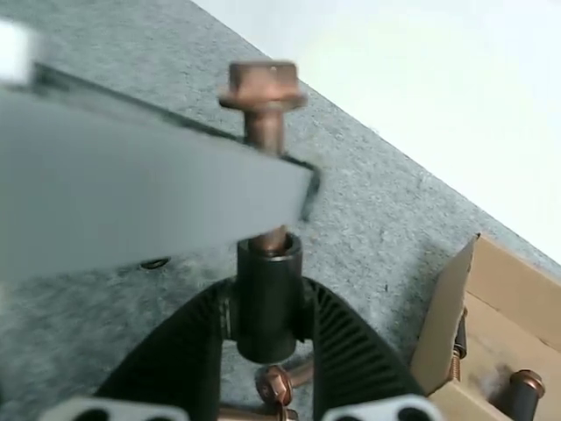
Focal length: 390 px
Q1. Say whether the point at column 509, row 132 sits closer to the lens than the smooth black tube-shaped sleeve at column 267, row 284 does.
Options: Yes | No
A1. No

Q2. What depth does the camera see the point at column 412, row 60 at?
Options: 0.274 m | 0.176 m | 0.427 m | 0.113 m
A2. 0.427 m

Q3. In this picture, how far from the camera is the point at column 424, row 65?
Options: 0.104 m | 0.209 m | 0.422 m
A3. 0.422 m

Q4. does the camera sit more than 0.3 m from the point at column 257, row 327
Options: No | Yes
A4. No

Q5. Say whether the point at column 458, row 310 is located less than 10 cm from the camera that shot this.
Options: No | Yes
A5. No

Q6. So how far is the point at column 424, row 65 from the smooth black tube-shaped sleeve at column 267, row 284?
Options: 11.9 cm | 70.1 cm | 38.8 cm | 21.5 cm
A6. 38.8 cm

